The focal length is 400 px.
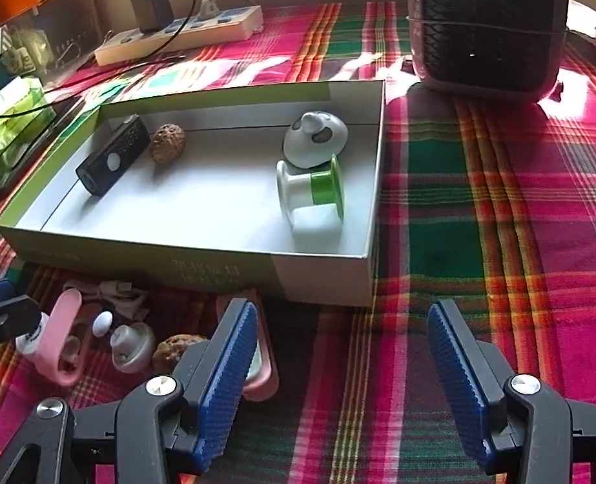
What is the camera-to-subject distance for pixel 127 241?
0.565 feet

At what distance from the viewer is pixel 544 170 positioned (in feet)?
0.682

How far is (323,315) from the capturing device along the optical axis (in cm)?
17.5

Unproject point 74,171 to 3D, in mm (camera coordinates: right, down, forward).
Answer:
(-181, -52, 279)

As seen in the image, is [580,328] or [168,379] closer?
[168,379]

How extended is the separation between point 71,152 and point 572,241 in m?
0.347

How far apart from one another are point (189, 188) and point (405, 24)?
33.3 cm

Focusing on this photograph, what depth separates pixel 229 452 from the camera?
0.140 m

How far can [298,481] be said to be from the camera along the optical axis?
12.9 cm

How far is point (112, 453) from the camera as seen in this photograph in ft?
0.229

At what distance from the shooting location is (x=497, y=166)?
8.50 inches

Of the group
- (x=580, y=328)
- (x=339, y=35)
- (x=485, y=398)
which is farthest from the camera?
(x=339, y=35)

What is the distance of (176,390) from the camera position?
0.259ft

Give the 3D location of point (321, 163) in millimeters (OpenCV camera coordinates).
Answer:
(14, -47, 233)

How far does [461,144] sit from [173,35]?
15.50 inches

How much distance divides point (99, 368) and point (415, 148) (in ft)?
0.733

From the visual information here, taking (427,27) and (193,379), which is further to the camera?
(427,27)

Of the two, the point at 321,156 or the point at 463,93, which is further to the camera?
the point at 463,93

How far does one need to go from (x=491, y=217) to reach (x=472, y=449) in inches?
5.84

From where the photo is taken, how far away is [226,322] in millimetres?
107

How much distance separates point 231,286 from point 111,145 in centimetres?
16.5

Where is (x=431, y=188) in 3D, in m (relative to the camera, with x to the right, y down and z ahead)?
(0.075, -0.030, 0.214)

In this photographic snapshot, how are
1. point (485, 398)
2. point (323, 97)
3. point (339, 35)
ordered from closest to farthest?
point (485, 398), point (323, 97), point (339, 35)
